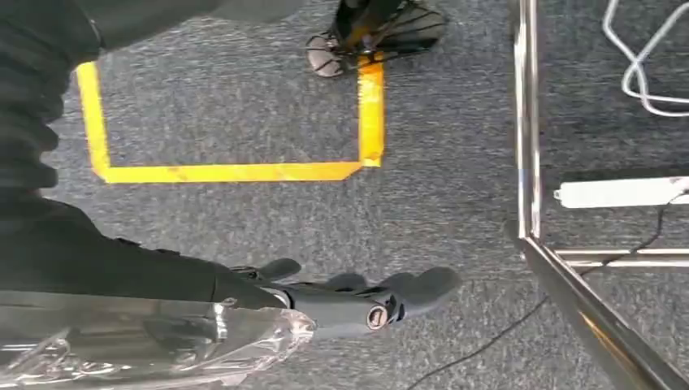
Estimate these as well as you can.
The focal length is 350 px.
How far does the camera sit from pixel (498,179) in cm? Approximately 39.7 centimetres.
